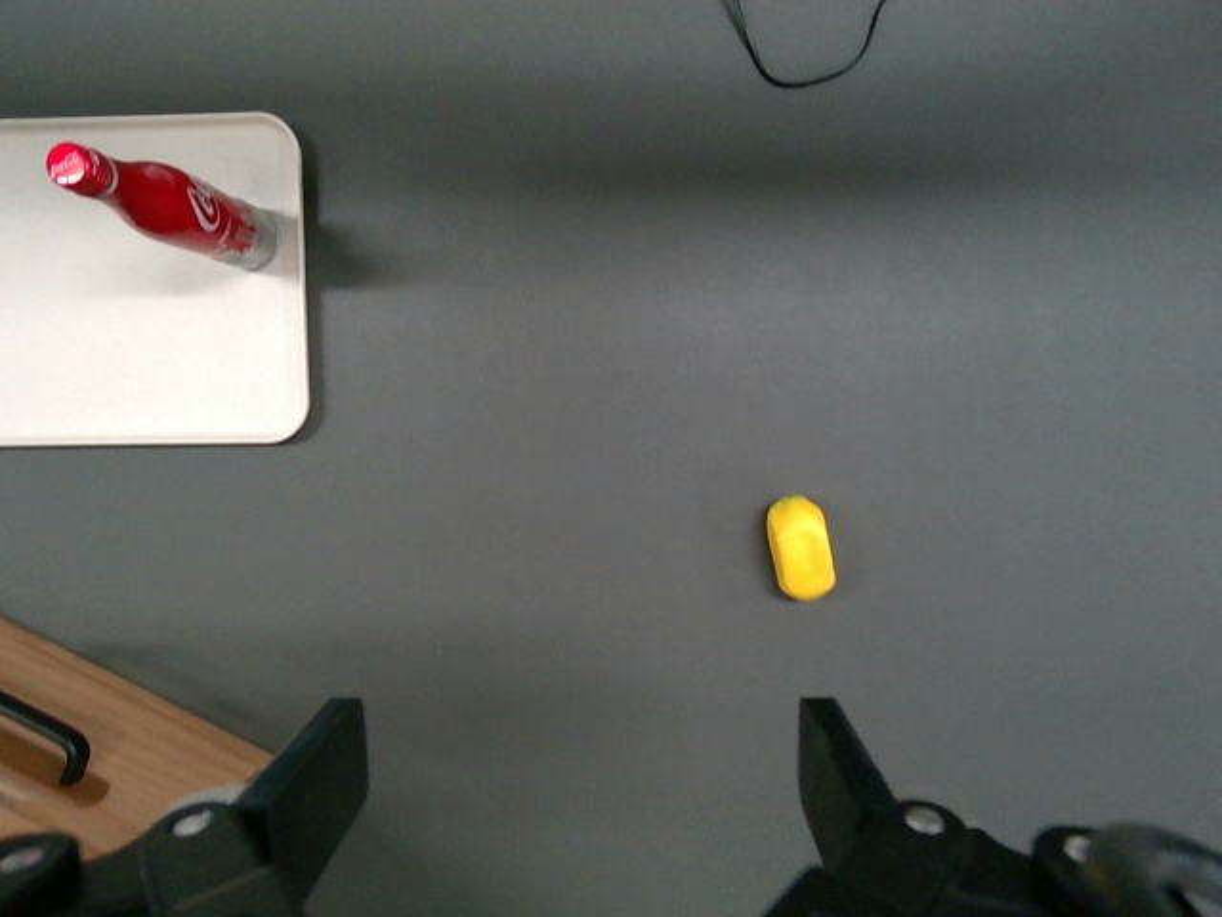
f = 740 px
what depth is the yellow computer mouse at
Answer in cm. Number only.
55.8

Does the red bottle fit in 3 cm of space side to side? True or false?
false

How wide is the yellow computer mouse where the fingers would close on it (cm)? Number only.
4.3

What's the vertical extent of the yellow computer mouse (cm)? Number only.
4.9

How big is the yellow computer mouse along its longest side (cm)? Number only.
8.1

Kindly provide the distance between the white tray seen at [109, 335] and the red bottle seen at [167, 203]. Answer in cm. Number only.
20.0

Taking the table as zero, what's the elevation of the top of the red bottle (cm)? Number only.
17.7

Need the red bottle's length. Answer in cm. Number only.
17.5

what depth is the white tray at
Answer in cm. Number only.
61.5

